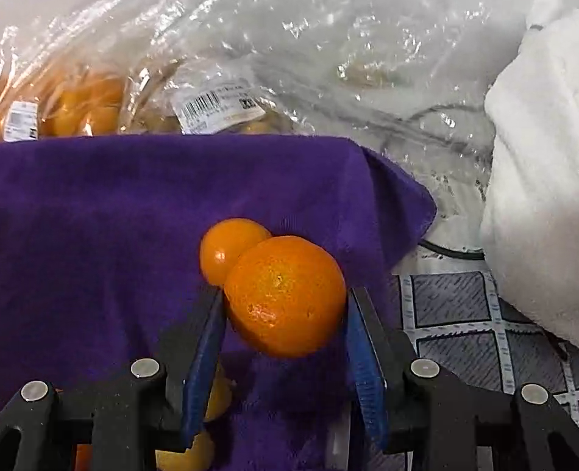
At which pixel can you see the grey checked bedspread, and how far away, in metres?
(491, 323), 0.154 metres

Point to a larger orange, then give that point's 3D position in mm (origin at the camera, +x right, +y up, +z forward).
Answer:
[287,296], at (-1, -17, 107)

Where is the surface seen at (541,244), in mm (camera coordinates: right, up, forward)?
(110, -6, 138)

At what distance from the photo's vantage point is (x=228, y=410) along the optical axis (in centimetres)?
13.8

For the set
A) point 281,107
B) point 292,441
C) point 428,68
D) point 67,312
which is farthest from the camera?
point 428,68

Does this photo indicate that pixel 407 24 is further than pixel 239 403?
Yes

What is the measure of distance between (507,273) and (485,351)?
0.04m

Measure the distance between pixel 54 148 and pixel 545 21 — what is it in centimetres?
39.6

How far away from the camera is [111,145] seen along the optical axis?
7.79 inches

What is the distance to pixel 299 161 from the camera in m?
0.18

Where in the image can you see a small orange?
(226, 253)

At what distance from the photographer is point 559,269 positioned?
0.13 metres

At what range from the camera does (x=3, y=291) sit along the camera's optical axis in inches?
6.89

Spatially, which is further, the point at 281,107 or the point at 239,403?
the point at 281,107

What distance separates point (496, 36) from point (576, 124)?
5.44 inches

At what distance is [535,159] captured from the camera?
14.9 centimetres

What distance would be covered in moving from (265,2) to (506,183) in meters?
0.19

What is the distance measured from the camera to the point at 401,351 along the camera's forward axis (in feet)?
0.29

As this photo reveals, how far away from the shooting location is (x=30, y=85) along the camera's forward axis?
0.25m

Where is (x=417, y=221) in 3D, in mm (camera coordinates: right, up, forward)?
(65, 7, 184)
